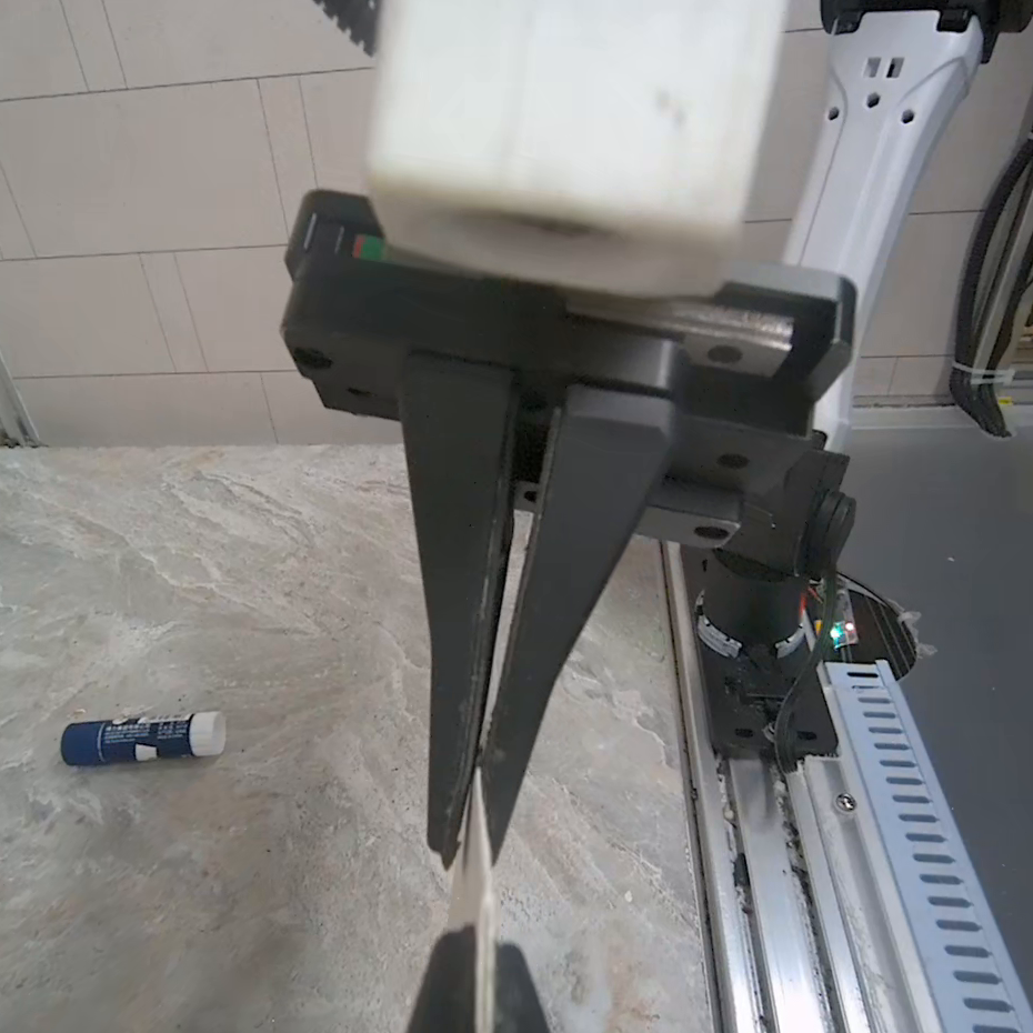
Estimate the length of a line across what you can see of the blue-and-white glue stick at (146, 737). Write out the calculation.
Actual span: about 10.4 cm
Endpoints: (59, 746), (223, 731)
Span in the image = sqrt((223 - 59)^2 + (746 - 731)^2) = 165 px
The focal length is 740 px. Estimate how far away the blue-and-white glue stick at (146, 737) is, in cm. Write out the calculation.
Depth = focal length * actual span / span in the image = 740 * 10.4 / 165 = 46.6 cm
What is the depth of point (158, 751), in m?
0.468
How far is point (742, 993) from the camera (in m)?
0.352
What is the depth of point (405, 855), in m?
0.418
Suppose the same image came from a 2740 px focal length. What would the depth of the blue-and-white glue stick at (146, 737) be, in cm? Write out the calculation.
Depth = focal length * actual span / span in the image = 2740 * 10.4 / 165 = 172.7 cm
